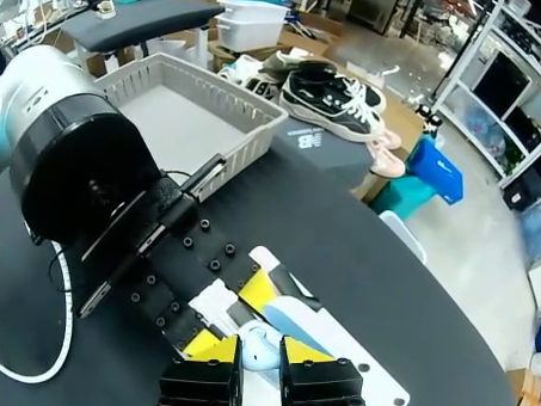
Q1. Check whether the point at (424,148) lies at a greater depth than the grey basket at (188,118).
(A) Yes
(B) No
A1. A

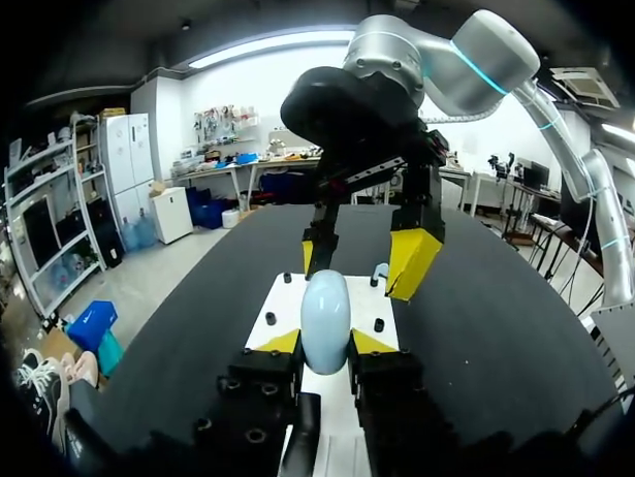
Q2. Check whether the point at (462,307) lies at a greater depth than the light blue earbud case at (325,311).
(A) No
(B) Yes
A2. B

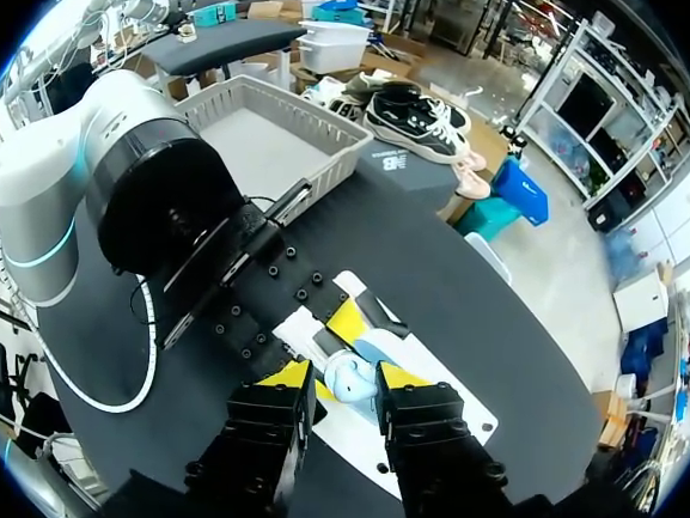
Q3. Check whether the point at (429,153) lies at a greater depth than the grey basket at (263,135).
(A) No
(B) Yes
A3. B

